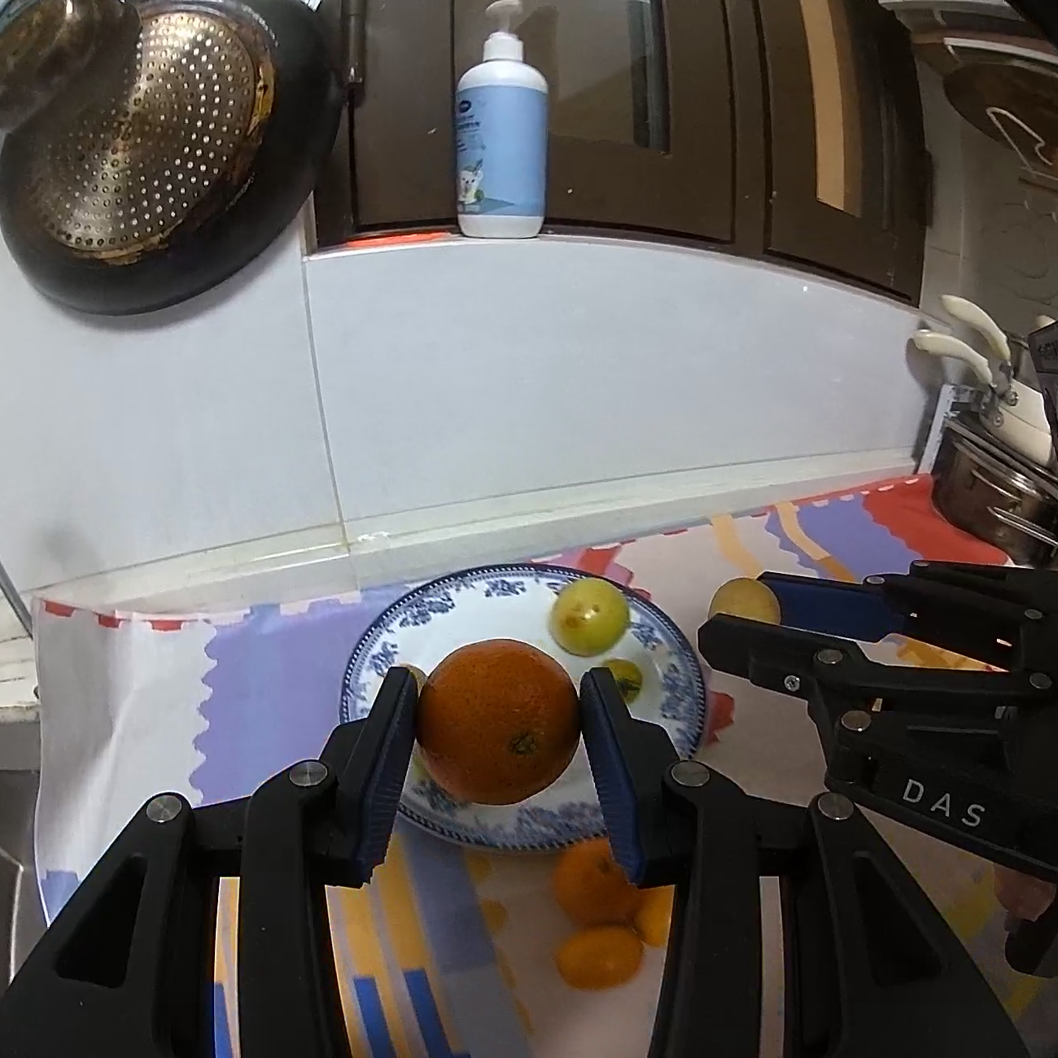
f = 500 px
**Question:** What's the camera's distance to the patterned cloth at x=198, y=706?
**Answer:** 28 cm.

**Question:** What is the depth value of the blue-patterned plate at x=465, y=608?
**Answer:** 35 cm.

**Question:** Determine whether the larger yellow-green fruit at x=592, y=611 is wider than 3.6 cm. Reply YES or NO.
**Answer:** YES.

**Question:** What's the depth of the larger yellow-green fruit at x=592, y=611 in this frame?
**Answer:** 29 cm.

